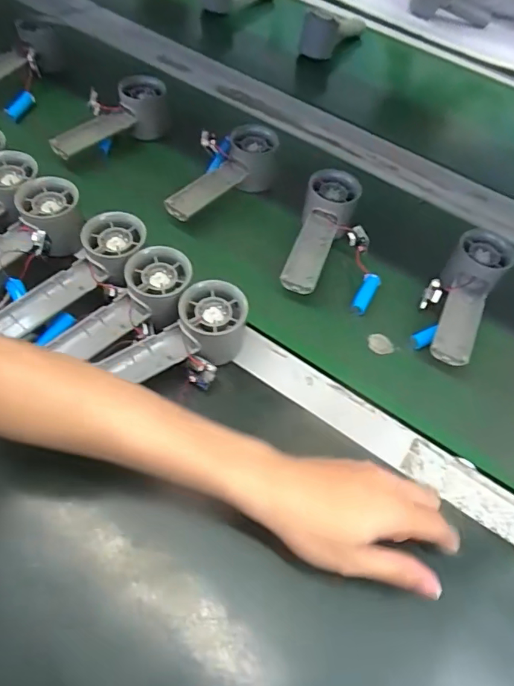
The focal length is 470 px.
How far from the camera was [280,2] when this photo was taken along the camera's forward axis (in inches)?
33.29

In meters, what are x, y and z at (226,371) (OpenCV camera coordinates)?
(-0.028, 0.026, 0.432)

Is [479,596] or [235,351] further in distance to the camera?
[235,351]

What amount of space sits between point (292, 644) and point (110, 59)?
2.558 feet

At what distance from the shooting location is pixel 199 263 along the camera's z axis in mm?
500

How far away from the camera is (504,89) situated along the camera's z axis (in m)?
0.825

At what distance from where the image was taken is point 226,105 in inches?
26.10

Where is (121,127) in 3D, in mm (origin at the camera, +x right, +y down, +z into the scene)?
(-166, -263, 580)

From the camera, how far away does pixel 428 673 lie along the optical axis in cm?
32.7

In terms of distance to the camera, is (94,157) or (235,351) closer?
(235,351)

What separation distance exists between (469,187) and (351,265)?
24.5 cm

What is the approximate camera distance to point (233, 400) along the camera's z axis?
429mm

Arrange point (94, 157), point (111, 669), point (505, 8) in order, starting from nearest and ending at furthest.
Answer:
point (111, 669) → point (94, 157) → point (505, 8)

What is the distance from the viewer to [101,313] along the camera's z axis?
16.48 inches

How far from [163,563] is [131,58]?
0.674 metres

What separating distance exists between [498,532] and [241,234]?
375 millimetres

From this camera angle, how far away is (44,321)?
1.373ft

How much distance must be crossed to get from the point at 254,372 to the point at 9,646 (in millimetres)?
266

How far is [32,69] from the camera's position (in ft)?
1.992

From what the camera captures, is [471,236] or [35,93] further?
[35,93]

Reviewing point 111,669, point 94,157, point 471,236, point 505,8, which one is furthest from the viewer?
point 505,8

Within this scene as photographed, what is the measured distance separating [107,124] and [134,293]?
0.963ft

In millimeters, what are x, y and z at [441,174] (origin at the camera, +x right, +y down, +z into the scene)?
(242, -222, 623)
